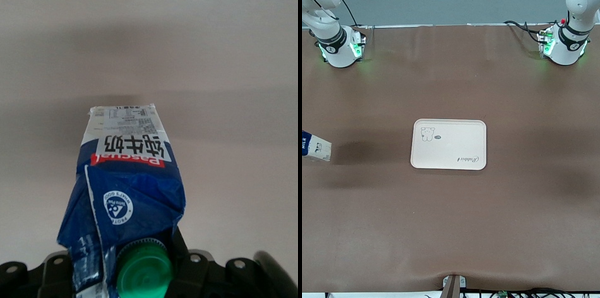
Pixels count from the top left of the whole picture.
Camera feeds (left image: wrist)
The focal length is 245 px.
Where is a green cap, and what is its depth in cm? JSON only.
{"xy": [144, 273], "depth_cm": 11.4}
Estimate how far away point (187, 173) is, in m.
0.429
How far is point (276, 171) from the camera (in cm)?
41.3
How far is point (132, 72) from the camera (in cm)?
34.9
